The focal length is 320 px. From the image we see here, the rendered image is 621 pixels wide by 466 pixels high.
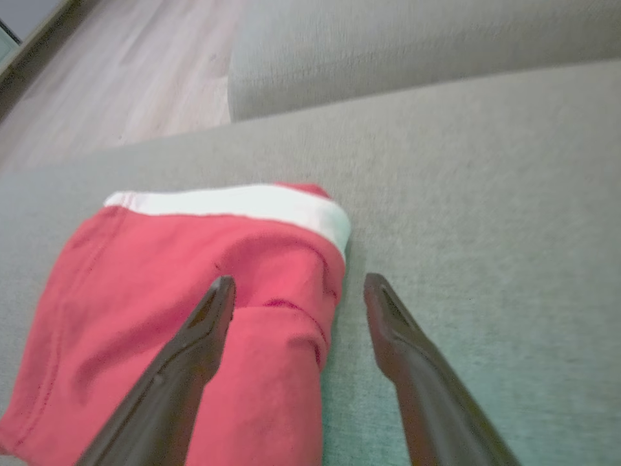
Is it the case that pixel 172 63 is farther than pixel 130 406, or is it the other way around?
pixel 172 63

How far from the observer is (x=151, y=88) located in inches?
48.55

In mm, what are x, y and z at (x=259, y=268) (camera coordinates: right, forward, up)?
(-24, 146, -16)

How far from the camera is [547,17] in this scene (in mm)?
315

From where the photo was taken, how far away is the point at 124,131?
1128 mm

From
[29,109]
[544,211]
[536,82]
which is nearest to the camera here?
[544,211]

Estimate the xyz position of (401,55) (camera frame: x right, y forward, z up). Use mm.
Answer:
(96, 356, 188)

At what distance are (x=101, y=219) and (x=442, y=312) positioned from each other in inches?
7.53

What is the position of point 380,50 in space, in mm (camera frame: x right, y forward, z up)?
(74, 360, 195)

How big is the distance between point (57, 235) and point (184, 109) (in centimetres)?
92.2

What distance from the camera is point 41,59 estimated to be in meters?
1.952

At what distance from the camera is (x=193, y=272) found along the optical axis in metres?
0.147

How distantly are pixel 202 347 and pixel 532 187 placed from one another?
17.9 centimetres

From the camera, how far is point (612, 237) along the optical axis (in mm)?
146

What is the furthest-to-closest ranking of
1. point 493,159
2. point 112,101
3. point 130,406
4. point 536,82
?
point 112,101
point 536,82
point 493,159
point 130,406

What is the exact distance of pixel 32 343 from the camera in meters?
0.145

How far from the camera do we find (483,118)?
21.5cm

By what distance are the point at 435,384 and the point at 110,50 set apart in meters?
2.100

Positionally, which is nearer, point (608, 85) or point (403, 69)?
point (608, 85)

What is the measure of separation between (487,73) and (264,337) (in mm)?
363

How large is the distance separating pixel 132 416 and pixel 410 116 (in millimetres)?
238

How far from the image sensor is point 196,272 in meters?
0.146

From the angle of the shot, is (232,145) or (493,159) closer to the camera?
(493,159)
